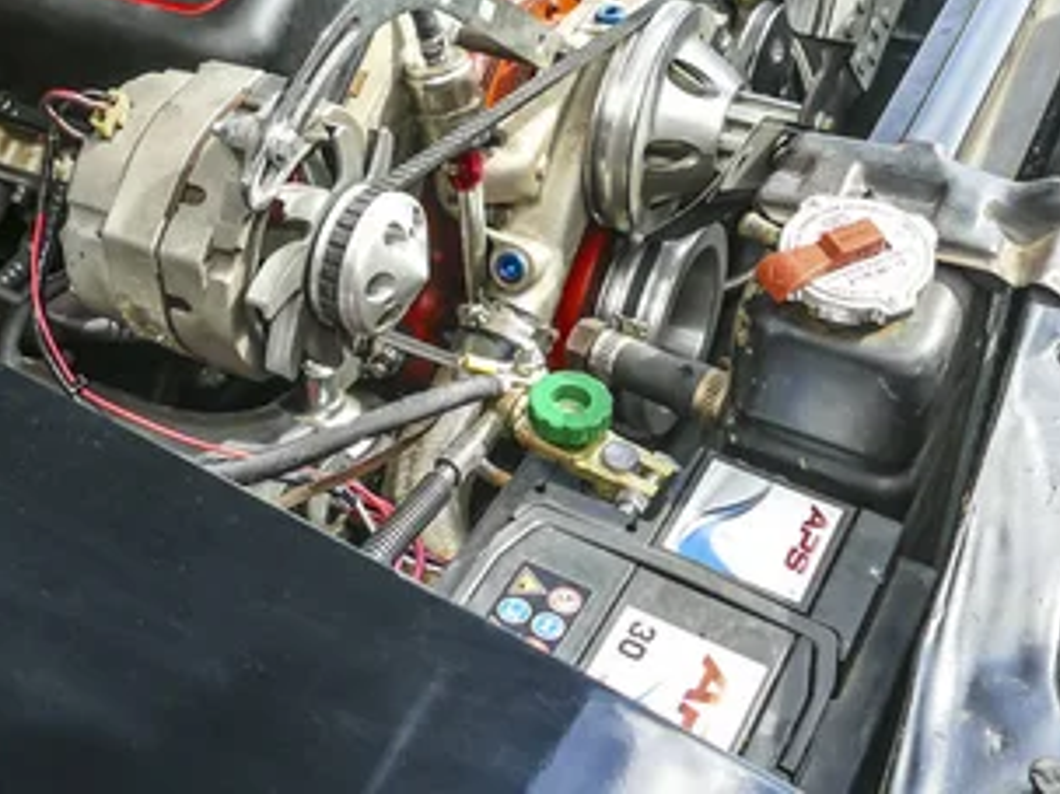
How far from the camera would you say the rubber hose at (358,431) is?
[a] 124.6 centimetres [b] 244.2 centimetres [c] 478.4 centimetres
[a] 124.6 centimetres
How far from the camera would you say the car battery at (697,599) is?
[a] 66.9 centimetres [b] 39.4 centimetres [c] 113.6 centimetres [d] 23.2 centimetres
[c] 113.6 centimetres
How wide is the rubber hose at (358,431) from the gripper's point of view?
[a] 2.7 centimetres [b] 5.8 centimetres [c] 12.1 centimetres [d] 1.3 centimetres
[d] 1.3 centimetres
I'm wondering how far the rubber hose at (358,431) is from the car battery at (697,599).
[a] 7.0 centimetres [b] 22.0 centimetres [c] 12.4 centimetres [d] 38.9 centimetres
[b] 22.0 centimetres
